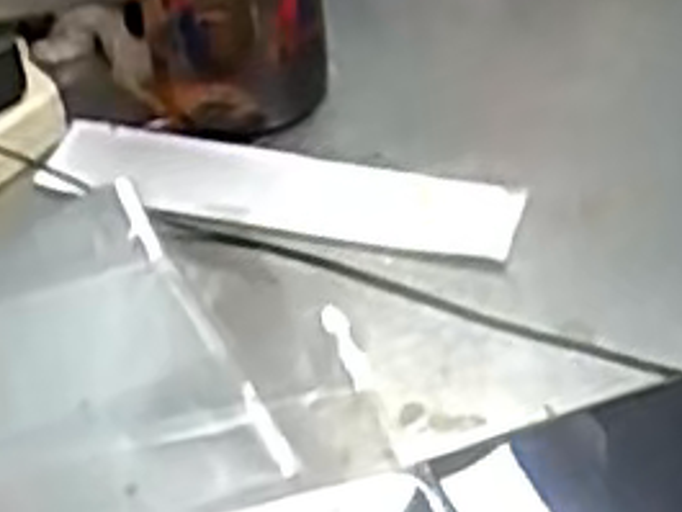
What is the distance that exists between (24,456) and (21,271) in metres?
0.10

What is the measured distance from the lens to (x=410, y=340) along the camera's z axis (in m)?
0.62

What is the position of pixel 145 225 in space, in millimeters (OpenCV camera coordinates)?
(-87, -14, 678)

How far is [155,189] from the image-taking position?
27.58 inches

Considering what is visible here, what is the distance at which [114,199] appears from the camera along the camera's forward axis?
0.68 metres

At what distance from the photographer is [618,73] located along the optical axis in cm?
75.7

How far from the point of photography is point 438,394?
23.90 inches

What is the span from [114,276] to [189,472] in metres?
0.12

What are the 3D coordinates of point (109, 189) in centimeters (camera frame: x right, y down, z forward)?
(-10.4, -3.0, 68.1)

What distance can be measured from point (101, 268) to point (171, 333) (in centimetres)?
5.2

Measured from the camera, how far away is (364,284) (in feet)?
2.12

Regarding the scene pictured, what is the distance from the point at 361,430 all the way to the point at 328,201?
132 mm

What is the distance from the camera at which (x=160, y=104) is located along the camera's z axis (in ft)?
2.47

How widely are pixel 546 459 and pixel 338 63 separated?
0.29m

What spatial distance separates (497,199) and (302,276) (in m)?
0.09

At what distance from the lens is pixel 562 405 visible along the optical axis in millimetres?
593

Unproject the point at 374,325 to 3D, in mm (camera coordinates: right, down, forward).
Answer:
(13, 28, 628)

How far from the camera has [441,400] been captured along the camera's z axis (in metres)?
0.61
